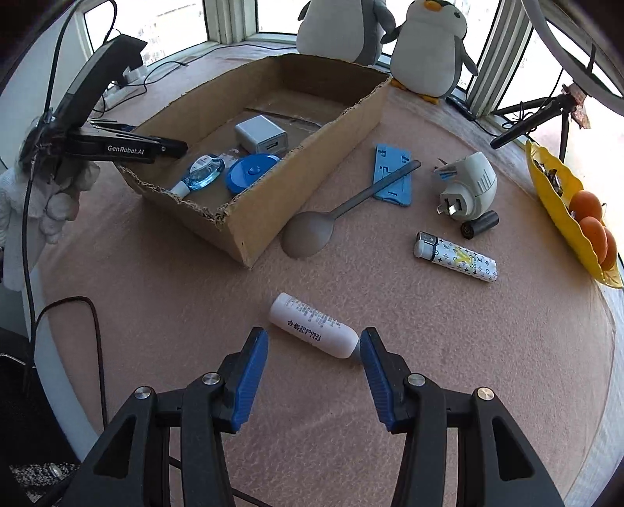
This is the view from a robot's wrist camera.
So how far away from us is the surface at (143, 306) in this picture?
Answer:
150 mm
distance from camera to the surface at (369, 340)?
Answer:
104 mm
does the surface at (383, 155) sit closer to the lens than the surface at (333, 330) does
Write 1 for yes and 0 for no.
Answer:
0
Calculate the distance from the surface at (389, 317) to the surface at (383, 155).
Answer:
160 mm
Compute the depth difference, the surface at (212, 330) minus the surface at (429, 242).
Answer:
-24 mm
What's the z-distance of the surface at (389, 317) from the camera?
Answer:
158 mm
